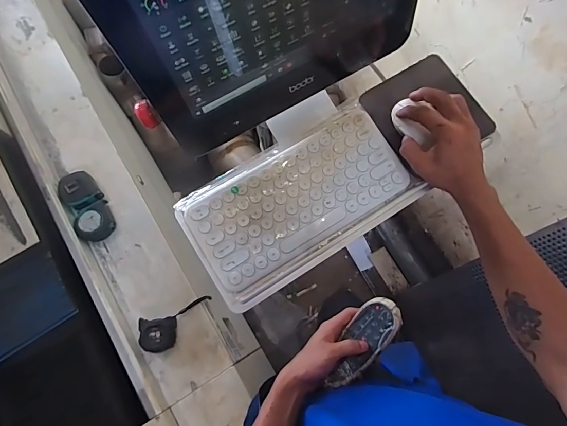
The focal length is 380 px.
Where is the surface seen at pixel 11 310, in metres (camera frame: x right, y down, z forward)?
(-0.559, 0.201, 0.799)

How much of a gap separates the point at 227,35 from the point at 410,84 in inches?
12.17

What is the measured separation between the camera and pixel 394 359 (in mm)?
633

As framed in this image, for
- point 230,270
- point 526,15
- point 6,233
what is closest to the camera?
point 230,270

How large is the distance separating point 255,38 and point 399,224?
48.92 inches

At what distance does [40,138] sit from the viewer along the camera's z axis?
3.080 ft

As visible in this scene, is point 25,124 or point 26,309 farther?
point 25,124

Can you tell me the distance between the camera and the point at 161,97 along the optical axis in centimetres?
37.5

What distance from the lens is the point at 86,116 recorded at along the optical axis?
3.093 ft

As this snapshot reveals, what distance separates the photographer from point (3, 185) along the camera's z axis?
0.81 m

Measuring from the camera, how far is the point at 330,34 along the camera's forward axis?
41.9 centimetres

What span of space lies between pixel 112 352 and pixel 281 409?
0.47 metres

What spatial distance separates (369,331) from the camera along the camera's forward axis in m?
0.53

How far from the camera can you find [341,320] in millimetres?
558

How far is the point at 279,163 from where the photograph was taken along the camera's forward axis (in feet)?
1.66

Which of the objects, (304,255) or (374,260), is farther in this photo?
(374,260)

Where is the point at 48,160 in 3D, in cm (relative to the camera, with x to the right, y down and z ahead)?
(-54.5, -12.1, 90.5)

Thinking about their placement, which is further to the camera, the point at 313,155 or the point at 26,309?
the point at 26,309

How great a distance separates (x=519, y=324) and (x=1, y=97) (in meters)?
1.17

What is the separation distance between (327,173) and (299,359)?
26.3 cm

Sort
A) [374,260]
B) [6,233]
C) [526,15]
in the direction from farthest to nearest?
1. [374,260]
2. [6,233]
3. [526,15]

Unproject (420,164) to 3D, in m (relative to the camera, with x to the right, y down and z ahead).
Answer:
(0.179, -0.063, 0.483)

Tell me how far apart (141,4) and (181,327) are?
641mm
